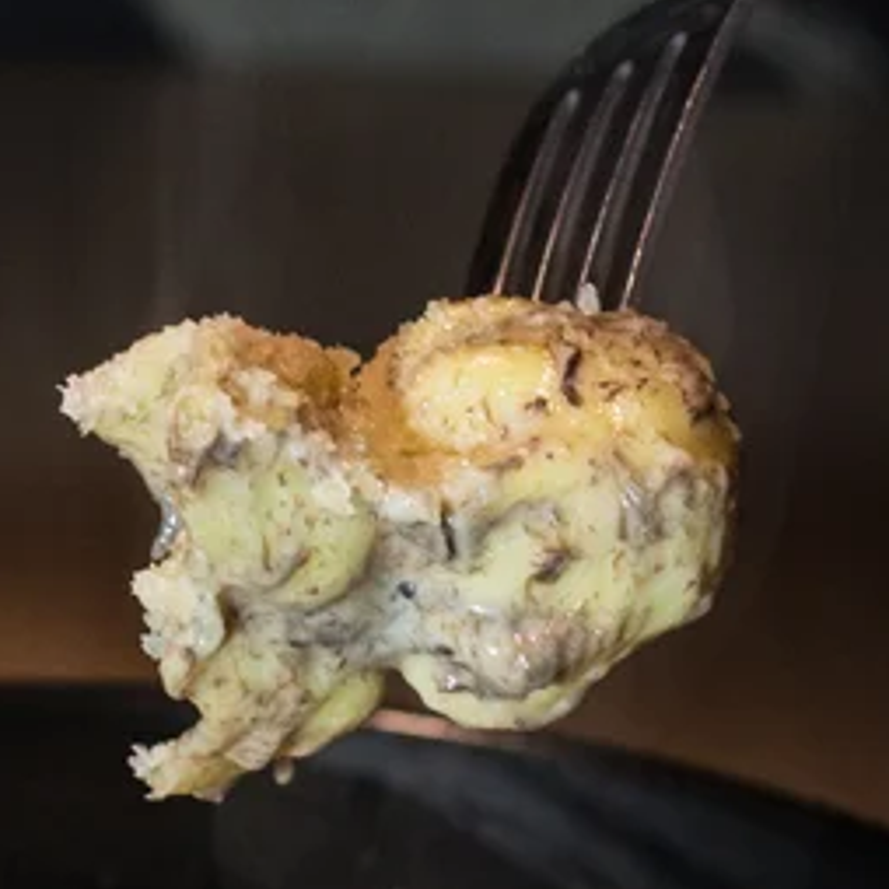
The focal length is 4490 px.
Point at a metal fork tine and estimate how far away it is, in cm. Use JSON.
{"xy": [656, 166], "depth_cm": 39.3}
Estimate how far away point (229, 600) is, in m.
0.359
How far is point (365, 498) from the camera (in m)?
0.352
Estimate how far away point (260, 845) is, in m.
0.493
